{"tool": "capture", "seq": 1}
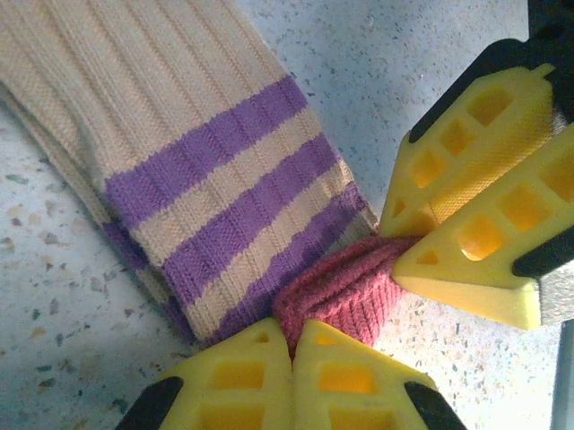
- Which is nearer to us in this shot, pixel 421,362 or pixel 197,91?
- pixel 197,91
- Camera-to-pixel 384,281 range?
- 10.2 centimeters
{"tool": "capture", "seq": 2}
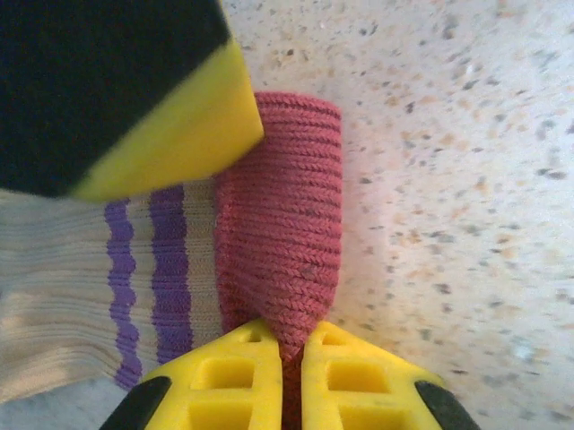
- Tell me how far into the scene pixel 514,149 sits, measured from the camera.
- 8.2 centimeters
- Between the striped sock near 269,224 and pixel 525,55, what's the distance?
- 7.2 centimeters
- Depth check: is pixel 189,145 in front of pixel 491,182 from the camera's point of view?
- yes
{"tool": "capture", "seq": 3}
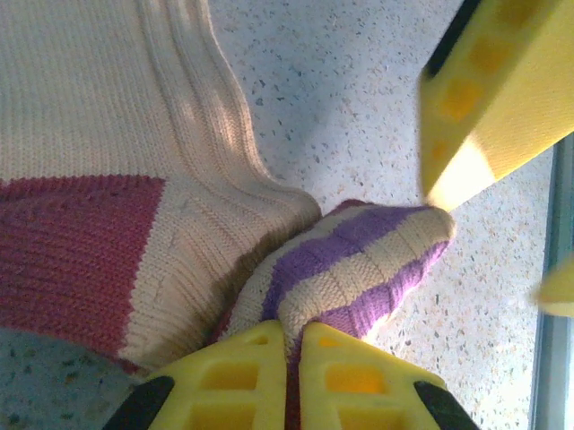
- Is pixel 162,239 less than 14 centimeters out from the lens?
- yes
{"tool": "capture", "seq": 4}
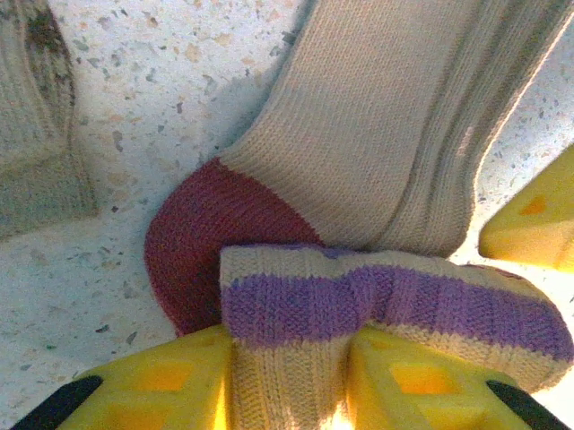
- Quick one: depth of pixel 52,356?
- 8.7 centimeters
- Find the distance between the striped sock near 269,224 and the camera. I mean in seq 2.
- 8.6 centimeters
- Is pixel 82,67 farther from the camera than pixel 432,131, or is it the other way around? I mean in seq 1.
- pixel 432,131
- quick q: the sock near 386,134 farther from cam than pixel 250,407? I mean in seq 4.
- yes
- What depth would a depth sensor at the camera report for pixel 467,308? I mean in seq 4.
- 8.2 centimeters
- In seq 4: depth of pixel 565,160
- 8.8 centimeters
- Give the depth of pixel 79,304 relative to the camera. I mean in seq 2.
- 12.8 centimeters
